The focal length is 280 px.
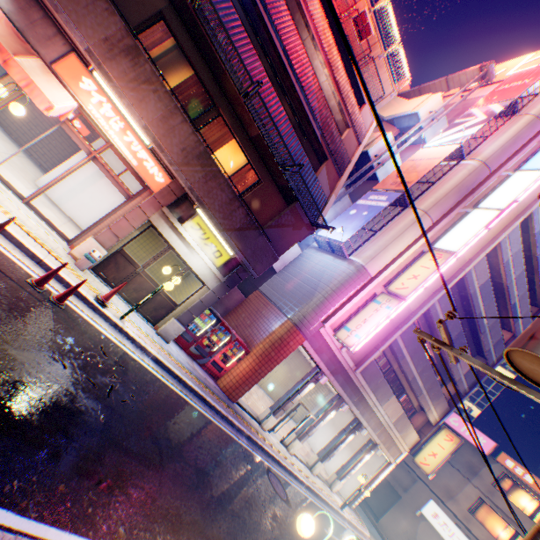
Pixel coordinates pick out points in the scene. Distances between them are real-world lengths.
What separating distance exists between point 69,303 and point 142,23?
844 centimetres

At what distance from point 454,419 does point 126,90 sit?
3669 centimetres

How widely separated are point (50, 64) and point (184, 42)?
384 centimetres

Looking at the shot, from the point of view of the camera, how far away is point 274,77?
11972 mm

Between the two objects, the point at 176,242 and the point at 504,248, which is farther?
the point at 504,248

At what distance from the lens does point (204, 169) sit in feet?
29.3

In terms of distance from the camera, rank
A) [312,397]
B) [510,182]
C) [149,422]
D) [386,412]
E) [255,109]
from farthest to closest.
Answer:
[312,397], [386,412], [510,182], [255,109], [149,422]

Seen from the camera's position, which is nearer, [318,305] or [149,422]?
[149,422]

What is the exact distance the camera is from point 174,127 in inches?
327

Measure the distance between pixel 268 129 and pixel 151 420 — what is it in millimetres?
9286

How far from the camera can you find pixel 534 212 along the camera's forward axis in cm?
1798

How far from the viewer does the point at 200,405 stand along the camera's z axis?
391 inches

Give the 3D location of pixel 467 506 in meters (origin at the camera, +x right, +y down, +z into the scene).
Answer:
(16.66, 19.96, 23.61)

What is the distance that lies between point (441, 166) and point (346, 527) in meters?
21.6

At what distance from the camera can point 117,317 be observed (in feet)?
28.4

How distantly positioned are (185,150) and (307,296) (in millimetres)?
8786

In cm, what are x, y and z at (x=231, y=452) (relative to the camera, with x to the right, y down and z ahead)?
(-130, 618, 940)

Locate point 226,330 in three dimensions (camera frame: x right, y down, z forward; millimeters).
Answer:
(-1977, 2735, 12672)

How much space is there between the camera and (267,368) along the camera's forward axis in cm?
1321

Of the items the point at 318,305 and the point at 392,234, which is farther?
the point at 392,234

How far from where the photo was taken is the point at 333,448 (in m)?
17.2

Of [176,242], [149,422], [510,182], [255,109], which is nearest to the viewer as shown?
[149,422]

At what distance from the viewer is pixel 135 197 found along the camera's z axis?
9762mm
